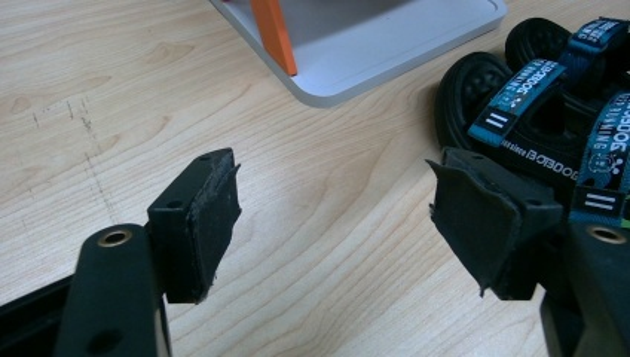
In the real scene, the orange post at (274, 34) and the white shelf at (372, 45) are separated by 8.9 centimetres, point to point.
From where the picture was taken, the orange post at (274, 34) is about 22.7 centimetres away.
The scene depth at the spot at pixel (54, 264) is 16.7 centimetres.
Relative to the camera, the spot at pixel (214, 332) sits at a depth of 15.7 centimetres.
Comparing the wooden table at (112, 89) with the spot at pixel (64, 189), the nearer to the camera is the spot at pixel (64, 189).
Given the spot at pixel (335, 81) and the spot at pixel (446, 46), the farther one from the lens is the spot at pixel (446, 46).
Depth comparison of the spot at pixel (75, 103) and the white shelf at (372, 45): the farther is the white shelf at (372, 45).
